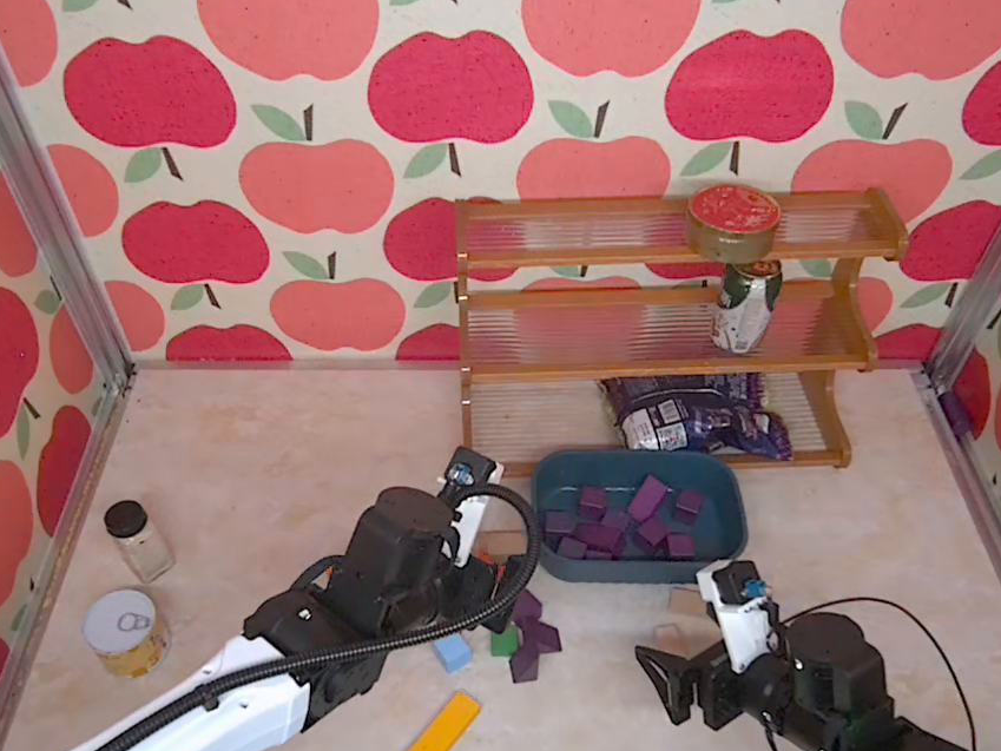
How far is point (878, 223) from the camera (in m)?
0.979
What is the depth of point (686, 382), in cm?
112.5
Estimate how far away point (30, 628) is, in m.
1.024
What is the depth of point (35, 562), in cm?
106.9
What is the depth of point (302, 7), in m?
0.901
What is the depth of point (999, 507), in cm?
113.3
